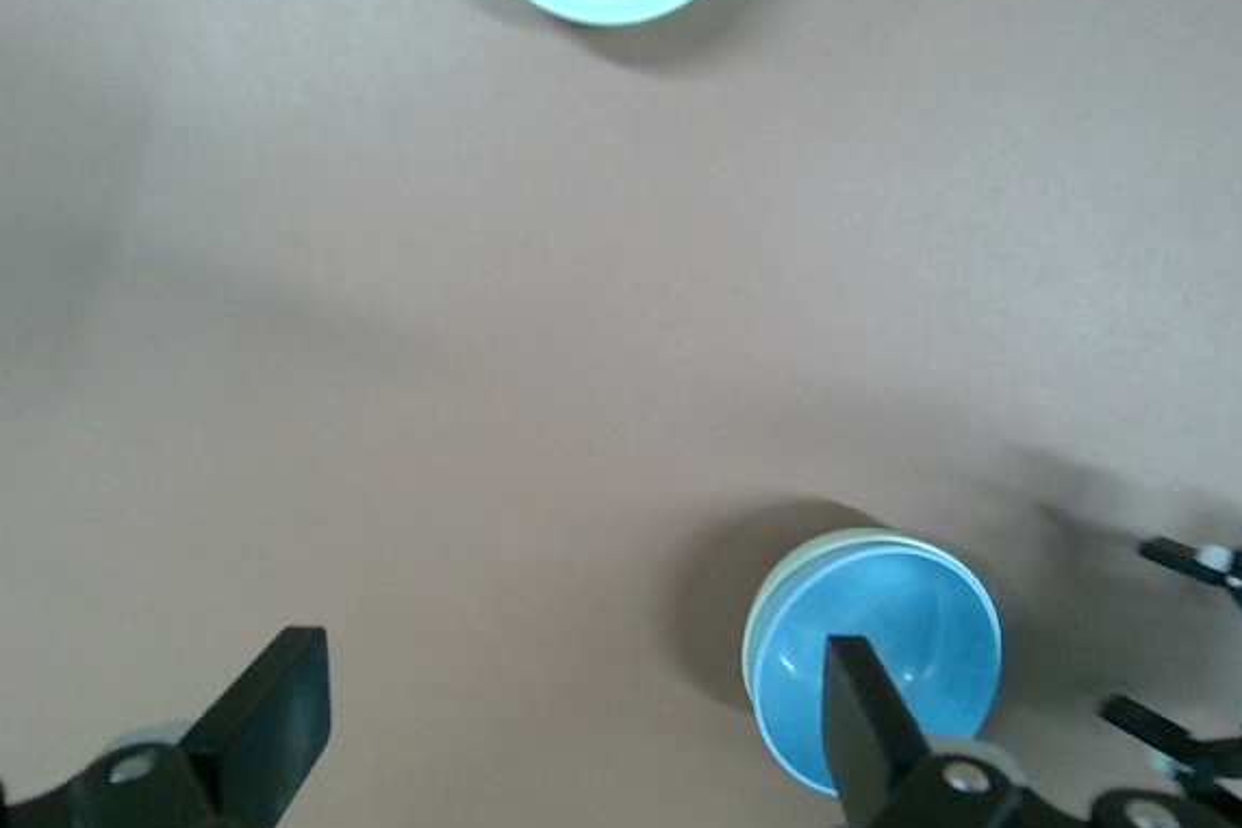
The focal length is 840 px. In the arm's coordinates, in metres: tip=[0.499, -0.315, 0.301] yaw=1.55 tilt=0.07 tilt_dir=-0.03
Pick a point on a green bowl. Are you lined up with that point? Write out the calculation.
Green bowl: pixel (758, 620)
Spot straight below the gripper: (611, 385)
Offset right in the picture ~ 0.072 m
Offset up in the picture ~ -0.111 m
Picture right, in the arm's axes = (cos(yaw), sin(yaw)) = (cos(1.55), sin(1.55)) = (0.021, 1.000)
Picture up, in the arm's axes = (-sin(yaw), cos(yaw)) = (-1.000, 0.021)
Move = offset right * picture right + offset up * picture up = 0.072 * (0.021, 1.000) + (-0.111) * (-1.000, 0.021) = (0.113, 0.070) m
Goal = tip + move = (0.499, -0.315) + (0.113, 0.070) = (0.612, -0.245) m
Distance to move = sqrt(0.113**2 + 0.070**2) = 0.133 m
Lined up (within 0.02 m)? 0.133 >= 0.02, so no
